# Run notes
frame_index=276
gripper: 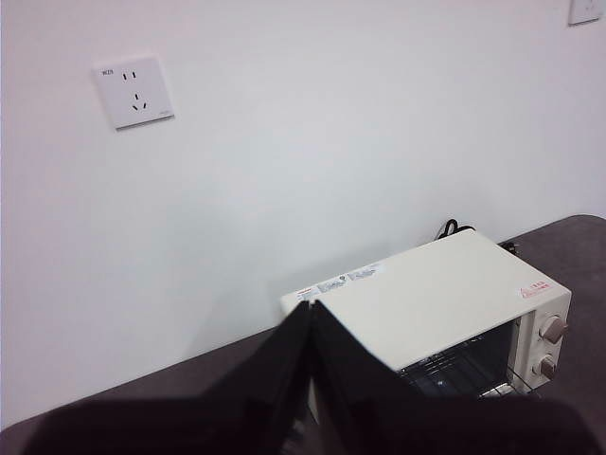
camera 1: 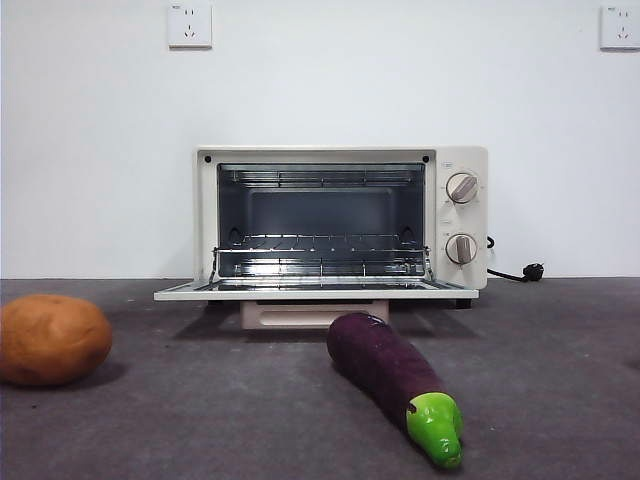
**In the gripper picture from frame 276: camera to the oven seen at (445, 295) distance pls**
roughly 61.2 centimetres

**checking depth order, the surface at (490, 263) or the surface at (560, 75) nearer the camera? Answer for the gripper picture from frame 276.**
the surface at (490, 263)

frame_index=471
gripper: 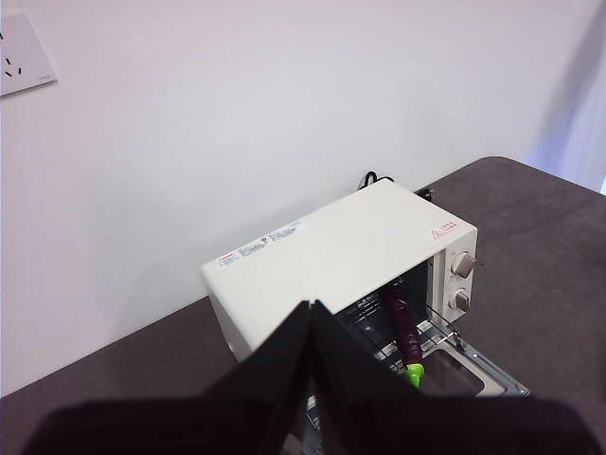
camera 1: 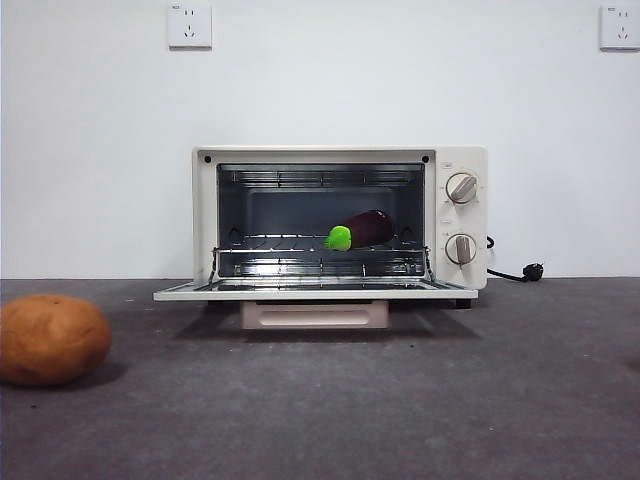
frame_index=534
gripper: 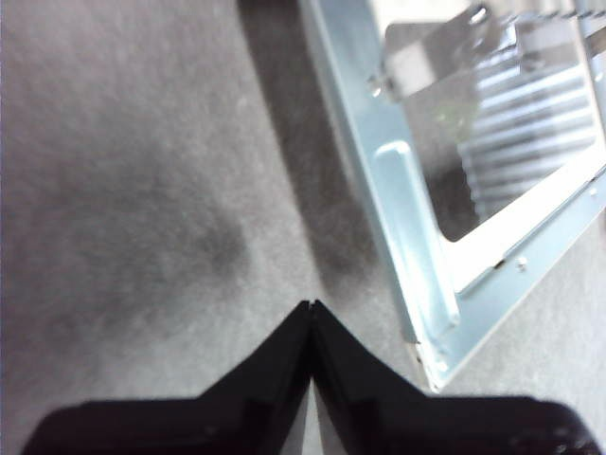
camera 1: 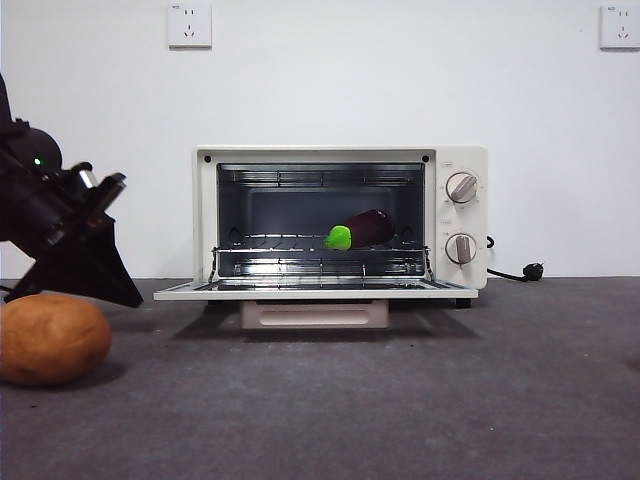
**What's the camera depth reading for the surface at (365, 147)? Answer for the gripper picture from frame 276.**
roughly 81.3 centimetres

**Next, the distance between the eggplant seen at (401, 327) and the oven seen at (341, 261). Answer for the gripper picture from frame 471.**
roughly 12.7 centimetres

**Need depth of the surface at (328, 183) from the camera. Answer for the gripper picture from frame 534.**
roughly 19.1 centimetres

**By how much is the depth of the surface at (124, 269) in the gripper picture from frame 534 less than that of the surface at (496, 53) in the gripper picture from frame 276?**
69.7 centimetres

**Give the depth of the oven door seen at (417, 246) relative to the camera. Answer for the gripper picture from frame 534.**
roughly 15.3 centimetres

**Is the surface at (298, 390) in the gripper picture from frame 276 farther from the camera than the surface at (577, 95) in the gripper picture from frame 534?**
no

